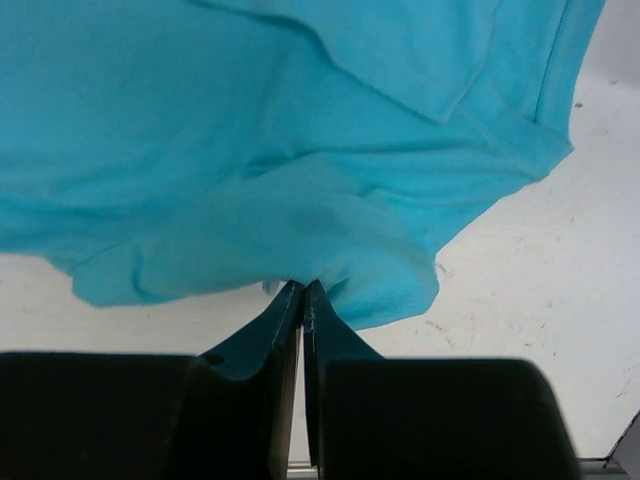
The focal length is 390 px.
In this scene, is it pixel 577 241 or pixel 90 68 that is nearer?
pixel 90 68

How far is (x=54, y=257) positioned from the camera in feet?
0.69

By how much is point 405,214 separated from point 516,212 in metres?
0.08

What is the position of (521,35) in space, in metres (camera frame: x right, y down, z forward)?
(0.103, -0.108, 0.199)

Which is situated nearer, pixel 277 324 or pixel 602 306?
pixel 277 324

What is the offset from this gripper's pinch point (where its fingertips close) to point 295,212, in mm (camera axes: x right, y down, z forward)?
(-7, -34, 60)

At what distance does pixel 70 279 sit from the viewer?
0.727 feet

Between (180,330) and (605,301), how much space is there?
30.6 cm

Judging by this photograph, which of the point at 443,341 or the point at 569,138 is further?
the point at 443,341

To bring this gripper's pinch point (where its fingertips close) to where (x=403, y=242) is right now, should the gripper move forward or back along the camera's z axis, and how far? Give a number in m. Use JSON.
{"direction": "forward", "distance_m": 0.073}

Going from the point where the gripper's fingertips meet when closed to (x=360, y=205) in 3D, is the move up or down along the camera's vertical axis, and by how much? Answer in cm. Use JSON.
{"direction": "up", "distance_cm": 3.9}

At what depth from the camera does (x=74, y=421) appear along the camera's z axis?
3.1cm

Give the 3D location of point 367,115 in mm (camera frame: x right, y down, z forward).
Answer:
(25, -69, 207)

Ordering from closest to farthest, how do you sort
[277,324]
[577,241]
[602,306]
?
[277,324]
[577,241]
[602,306]

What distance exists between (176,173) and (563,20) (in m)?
0.21

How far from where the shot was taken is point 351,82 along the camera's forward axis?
19.9cm

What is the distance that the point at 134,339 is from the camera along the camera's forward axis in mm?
245

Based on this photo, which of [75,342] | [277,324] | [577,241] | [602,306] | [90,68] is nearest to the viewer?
[277,324]

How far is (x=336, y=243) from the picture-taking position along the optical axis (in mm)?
206

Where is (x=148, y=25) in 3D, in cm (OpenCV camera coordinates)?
(-7.8, -10.0, 17.6)

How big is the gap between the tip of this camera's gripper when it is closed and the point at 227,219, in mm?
81

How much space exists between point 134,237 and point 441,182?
0.561ft

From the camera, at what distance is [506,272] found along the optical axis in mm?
266

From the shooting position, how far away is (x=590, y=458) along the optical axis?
0.38m

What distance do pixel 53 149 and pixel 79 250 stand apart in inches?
2.08

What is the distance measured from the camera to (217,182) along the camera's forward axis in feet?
0.68
